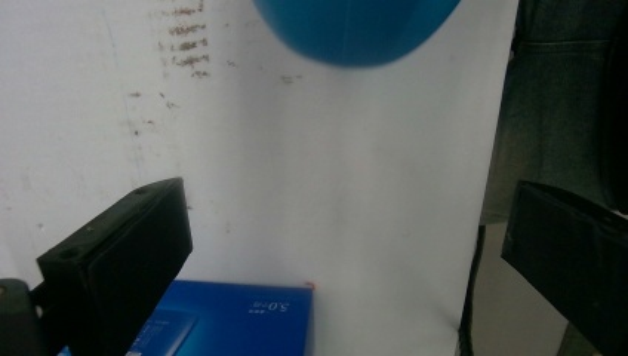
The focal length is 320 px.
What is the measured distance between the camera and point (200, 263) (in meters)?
0.31

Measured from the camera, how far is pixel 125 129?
10.70 inches

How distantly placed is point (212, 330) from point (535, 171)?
0.42m

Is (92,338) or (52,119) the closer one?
(92,338)

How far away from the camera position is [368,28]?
23.3 centimetres

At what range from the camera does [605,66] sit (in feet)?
1.07

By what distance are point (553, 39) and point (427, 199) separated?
0.25 meters

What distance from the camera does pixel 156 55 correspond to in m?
0.25

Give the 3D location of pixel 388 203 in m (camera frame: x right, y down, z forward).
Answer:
(0.064, 0.022, 0.275)

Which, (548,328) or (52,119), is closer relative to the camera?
(52,119)

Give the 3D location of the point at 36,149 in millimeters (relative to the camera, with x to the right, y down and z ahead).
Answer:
(-248, -26, 284)

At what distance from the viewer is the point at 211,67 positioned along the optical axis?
25.0 centimetres

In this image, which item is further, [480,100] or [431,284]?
[431,284]

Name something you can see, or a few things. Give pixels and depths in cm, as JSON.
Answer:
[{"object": "white sheet", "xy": [333, 184], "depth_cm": 27.3}, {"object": "bottle", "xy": [356, 28], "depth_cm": 23.4}]

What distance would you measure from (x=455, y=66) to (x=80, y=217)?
35.4 centimetres

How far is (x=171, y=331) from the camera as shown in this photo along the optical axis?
258 mm

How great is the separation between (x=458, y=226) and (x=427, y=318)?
0.10 metres

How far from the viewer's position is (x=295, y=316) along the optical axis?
0.27 metres
